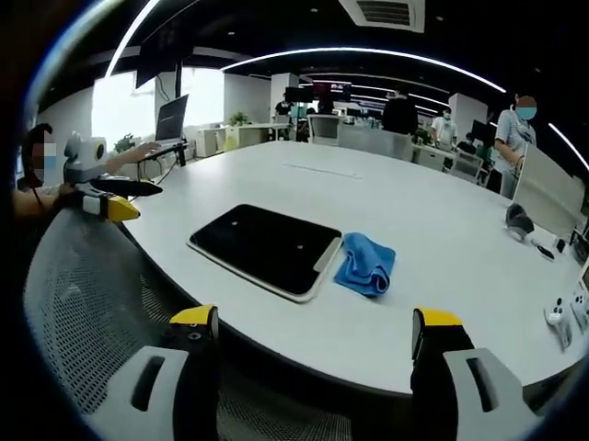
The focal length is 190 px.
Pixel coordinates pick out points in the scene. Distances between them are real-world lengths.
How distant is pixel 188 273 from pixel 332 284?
0.662 feet

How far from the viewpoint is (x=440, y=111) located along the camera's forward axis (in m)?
4.545

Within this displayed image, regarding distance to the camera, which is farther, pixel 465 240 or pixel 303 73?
pixel 303 73

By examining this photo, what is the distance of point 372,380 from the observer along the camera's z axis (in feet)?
0.419

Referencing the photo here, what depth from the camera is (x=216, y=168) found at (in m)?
0.687

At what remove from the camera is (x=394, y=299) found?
0.213 metres

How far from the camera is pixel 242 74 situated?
4.593m

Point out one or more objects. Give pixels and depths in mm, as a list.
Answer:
- crumpled blue cleaning cloth (365, 264): 232 mm

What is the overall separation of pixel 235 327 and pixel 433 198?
24.82 inches

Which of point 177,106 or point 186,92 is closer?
point 177,106

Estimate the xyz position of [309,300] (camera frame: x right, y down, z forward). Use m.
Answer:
(0.005, 0.091, 0.215)

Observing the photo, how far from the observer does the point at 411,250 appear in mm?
300

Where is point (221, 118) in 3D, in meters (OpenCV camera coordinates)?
(-2.423, -2.999, 4.615)

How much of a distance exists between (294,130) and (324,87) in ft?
6.399

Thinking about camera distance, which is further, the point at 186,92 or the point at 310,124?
the point at 186,92

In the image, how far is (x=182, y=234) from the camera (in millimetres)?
310

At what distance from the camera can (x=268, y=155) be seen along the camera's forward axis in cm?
88.3
